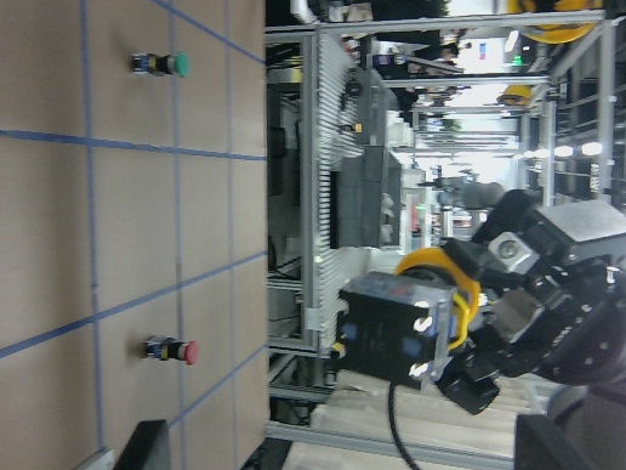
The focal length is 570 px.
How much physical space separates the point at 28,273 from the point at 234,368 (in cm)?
66.0

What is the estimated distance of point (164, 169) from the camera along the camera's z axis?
0.998 metres

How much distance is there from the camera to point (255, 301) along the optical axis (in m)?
1.422

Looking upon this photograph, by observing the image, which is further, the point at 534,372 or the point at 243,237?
the point at 243,237

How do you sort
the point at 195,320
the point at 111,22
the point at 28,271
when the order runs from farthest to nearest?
1. the point at 195,320
2. the point at 111,22
3. the point at 28,271

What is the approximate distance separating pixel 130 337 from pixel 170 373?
15.4cm

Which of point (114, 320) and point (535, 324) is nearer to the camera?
point (535, 324)

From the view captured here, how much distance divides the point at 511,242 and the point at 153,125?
74.9 centimetres

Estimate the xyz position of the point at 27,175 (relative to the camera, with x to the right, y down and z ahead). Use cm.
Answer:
(-36.9, -7.7, 72.2)

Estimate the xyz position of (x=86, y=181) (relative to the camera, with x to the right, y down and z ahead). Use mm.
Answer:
(-328, -77, 814)

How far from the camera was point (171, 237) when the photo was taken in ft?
3.368

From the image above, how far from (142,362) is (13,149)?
42.1 centimetres

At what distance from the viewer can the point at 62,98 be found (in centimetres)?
75.9

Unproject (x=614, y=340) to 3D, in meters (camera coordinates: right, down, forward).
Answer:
(0.193, 0.068, 0.368)

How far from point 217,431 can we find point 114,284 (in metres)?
0.503

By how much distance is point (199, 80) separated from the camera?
1103mm

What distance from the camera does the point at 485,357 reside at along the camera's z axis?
15.33 inches

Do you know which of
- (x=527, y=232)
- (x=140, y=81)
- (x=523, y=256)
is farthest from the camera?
(x=140, y=81)

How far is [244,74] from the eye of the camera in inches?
51.26

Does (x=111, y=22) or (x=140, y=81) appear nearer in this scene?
(x=111, y=22)

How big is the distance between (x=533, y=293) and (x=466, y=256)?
5.1cm

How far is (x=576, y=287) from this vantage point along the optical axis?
14.59 inches

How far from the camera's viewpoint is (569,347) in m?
0.378
